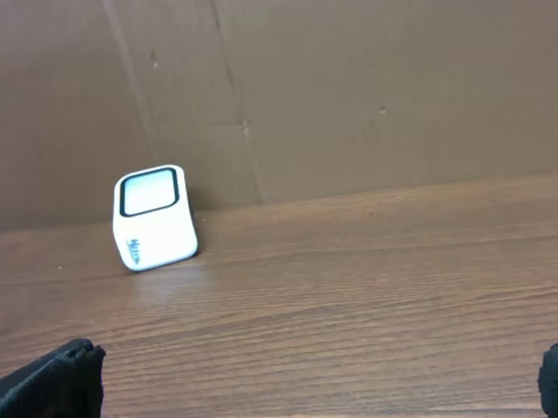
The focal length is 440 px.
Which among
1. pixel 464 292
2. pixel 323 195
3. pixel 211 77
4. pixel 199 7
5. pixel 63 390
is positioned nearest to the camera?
pixel 63 390

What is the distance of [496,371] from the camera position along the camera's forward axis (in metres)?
0.30

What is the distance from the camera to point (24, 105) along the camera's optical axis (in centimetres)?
67.9

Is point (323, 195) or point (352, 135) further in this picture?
point (323, 195)

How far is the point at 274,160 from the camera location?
64.2cm

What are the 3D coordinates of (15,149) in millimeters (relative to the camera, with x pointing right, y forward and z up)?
(-400, 718, 91)

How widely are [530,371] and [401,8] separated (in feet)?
1.41

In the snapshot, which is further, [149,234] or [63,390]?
[149,234]

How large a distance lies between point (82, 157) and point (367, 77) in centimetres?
44.6

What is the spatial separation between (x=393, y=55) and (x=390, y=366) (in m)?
0.39

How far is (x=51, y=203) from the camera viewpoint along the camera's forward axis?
753mm

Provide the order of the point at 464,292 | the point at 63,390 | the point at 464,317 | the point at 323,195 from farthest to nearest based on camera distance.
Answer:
the point at 323,195 > the point at 464,292 > the point at 464,317 > the point at 63,390

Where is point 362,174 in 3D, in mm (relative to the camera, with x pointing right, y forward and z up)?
(122, 624, 51)

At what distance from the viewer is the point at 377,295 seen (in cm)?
40.9

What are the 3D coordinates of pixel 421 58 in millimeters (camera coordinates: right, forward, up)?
(183, 538, 193)

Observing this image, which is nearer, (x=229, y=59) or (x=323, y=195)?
(x=229, y=59)

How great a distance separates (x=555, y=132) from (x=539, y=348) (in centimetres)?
36.3

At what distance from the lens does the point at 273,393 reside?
333 millimetres

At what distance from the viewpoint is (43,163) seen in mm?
719

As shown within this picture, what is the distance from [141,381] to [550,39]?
582mm

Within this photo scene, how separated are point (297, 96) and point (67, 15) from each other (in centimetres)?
31.8

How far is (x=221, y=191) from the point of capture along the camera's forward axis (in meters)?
0.68

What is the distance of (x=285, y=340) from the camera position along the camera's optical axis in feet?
1.26
